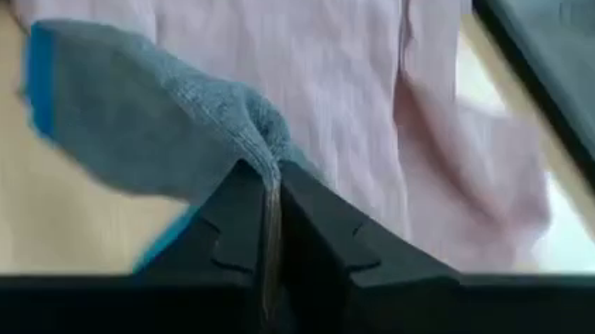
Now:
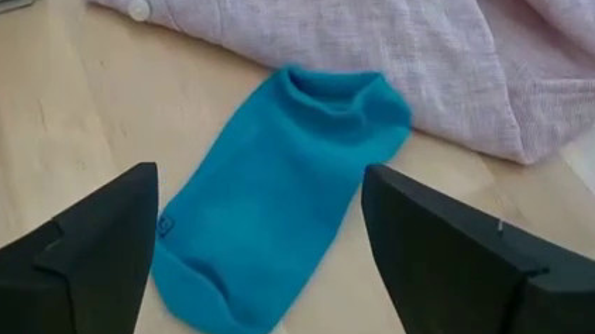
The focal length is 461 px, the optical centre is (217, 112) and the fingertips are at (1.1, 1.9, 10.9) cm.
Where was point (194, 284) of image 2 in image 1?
out of view
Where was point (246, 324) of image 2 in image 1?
out of view
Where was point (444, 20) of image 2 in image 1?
[368, 175]
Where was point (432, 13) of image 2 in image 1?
[358, 166]
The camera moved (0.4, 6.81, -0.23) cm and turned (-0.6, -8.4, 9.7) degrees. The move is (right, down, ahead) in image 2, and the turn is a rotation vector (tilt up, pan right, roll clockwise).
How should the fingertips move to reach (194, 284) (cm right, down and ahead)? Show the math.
Match in image 1: out of view, so can't triangulate
Depth ~ 19.9 cm
Right of the camera = (x - centre x) * depth / focal length = (194 - 217) * 19.9 / 461 = -1.0 cm
Down from the camera = (y - centre y) * depth / focal length = (284 - 112) * 19.9 / 461 = 7.4 cm
From the fingertips = (right, down, depth) - fingertips = (-1.0, 7.4, 19.9) - (1.1, 1.9, 10.9) = (-2.1, 5.5, 9.0) cm
If I closed now, would that point be between the fingertips? no
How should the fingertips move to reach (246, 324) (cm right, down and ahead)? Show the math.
Match in image 1: out of view, so can't triangulate
Depth ~ 19.5 cm
Right of the camera = (x - centre x) * depth / focal length = (246 - 217) * 19.5 / 461 = 1.2 cm
Down from the camera = (y - centre y) * depth / focal length = (324 - 112) * 19.5 / 461 = 9.0 cm
From the fingertips = (right, down, depth) - fingertips = (1.2, 9.0, 19.5) - (1.1, 1.9, 10.9) = (0.1, 7.1, 8.6) cm
If I closed now, would that point be between the fingertips? no
